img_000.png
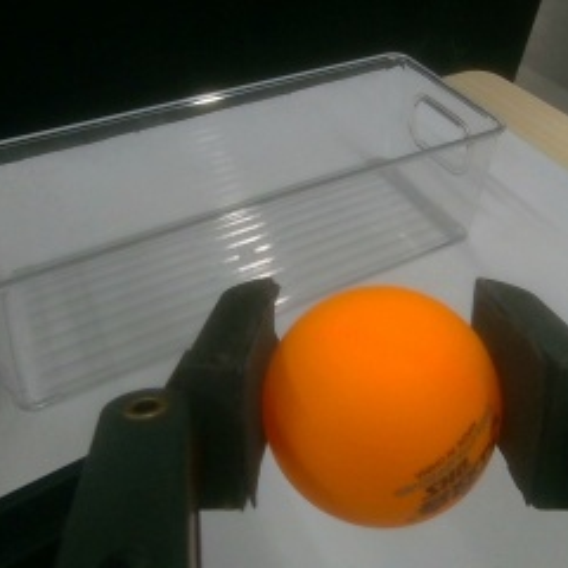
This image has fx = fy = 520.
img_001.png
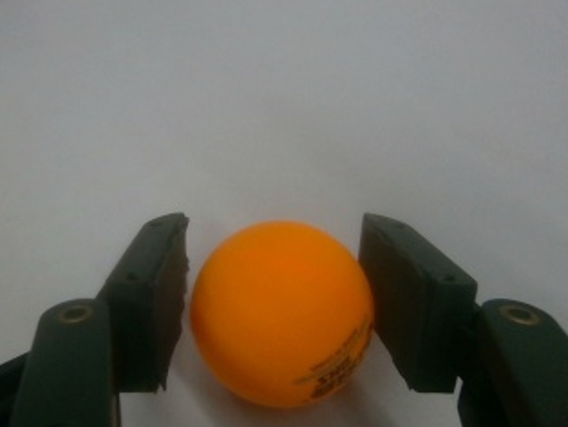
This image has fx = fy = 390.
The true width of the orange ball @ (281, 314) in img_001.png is 3.5 cm.
